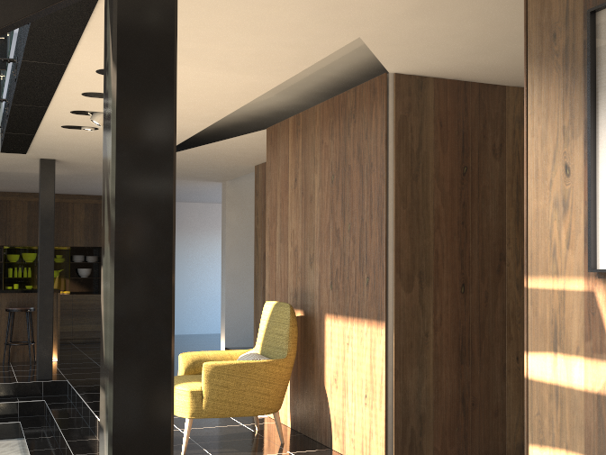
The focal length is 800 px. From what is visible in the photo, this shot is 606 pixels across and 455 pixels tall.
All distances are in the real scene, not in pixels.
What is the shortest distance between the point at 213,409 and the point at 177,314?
10463mm

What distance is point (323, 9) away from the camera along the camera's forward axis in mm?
4085

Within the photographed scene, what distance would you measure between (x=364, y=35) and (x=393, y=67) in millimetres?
746

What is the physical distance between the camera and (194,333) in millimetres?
16302

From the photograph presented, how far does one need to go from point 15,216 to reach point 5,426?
6.19 meters

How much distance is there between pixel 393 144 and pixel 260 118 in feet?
11.9

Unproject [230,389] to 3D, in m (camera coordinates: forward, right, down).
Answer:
(5.95, -0.54, 1.21)

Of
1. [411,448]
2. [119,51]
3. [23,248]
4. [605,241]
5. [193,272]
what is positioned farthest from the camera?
[193,272]

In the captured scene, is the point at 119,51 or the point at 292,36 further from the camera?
the point at 292,36

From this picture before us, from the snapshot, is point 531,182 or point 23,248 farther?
point 23,248

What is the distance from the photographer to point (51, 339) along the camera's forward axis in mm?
9751

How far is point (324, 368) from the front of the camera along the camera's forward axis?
619 cm

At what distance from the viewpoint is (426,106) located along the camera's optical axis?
5.48 m

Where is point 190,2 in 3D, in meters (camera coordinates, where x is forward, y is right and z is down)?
(3.99, -0.56, -1.12)

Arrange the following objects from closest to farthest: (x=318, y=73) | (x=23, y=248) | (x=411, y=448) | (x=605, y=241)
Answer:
(x=605, y=241) → (x=411, y=448) → (x=318, y=73) → (x=23, y=248)

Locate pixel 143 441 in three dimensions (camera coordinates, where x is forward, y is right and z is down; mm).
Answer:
(2186, -438, 587)

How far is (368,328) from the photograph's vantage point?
18.1 ft

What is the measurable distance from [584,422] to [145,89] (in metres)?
1.87

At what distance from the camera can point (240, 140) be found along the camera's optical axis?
327 inches

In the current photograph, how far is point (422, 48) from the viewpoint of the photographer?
4.79 meters

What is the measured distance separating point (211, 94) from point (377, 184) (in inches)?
61.0

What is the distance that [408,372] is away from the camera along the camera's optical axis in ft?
17.5

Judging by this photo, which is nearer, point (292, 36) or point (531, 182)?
point (531, 182)
